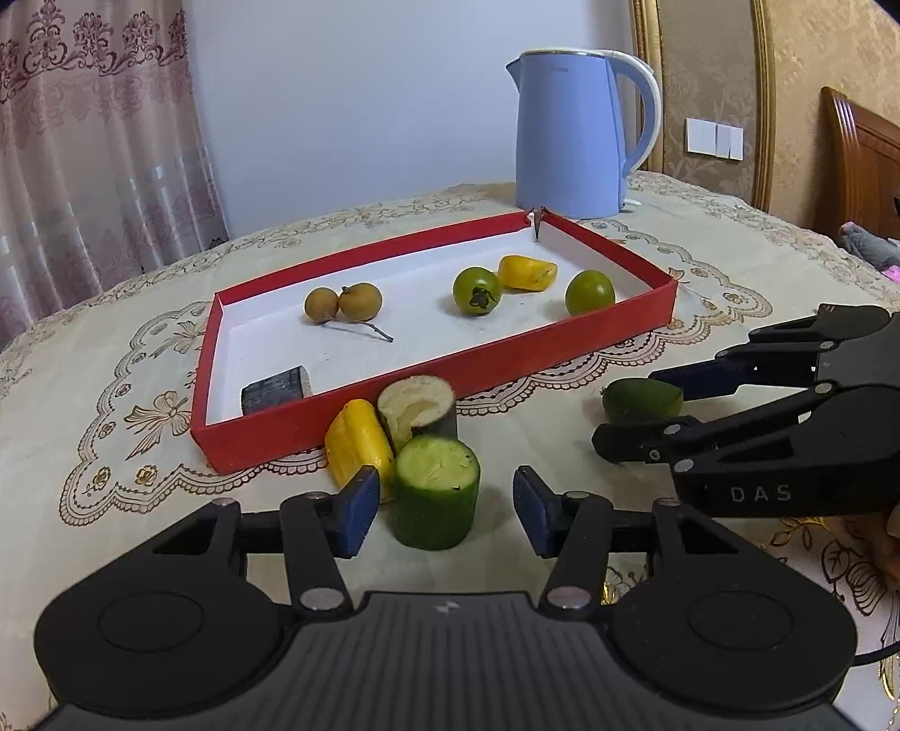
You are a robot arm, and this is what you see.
Along the camera's viewing axis, the brown round fruit located at (360,300) is 12 inches out.
Between the pale blue kettle located at (573,166) and the shallow red-rimmed tray located at (257,336), the more distant from the lens is the pale blue kettle.
